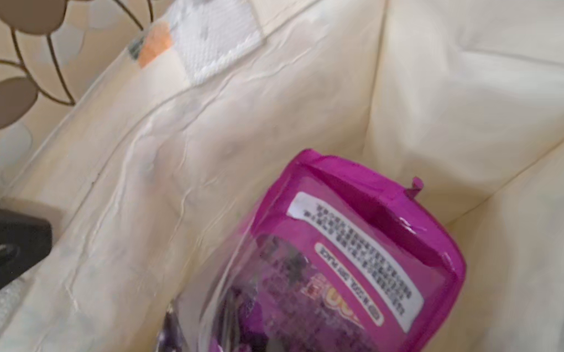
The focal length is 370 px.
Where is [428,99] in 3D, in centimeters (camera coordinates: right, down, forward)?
(6.9, -3.4, 20.3)

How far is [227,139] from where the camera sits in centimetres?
22.0

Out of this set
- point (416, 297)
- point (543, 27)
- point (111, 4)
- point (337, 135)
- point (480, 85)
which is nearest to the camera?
point (416, 297)

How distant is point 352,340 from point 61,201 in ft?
0.43

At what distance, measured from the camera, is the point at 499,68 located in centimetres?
16.8

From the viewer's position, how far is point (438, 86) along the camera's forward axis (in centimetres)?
19.2

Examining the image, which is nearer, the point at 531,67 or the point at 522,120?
the point at 531,67

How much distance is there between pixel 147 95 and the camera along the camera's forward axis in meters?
0.17

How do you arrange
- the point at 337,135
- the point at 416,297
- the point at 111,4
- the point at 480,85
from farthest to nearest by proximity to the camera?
the point at 111,4
the point at 337,135
the point at 480,85
the point at 416,297

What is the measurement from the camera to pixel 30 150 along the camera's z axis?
1.587ft

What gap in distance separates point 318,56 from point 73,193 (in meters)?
0.14

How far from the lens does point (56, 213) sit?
151 millimetres

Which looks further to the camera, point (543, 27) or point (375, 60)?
point (375, 60)

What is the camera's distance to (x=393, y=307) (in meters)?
0.12

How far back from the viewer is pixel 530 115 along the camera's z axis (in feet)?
0.59

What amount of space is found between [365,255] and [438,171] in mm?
138

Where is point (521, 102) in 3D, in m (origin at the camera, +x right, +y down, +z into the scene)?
(0.095, -0.027, 0.176)

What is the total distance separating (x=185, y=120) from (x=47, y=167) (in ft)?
0.23

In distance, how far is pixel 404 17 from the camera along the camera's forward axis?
196 mm

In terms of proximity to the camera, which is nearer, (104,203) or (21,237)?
(21,237)

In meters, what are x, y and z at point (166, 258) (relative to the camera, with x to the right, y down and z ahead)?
(-0.074, 0.050, 0.225)

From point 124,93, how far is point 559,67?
168 millimetres

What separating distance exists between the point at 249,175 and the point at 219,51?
104 mm
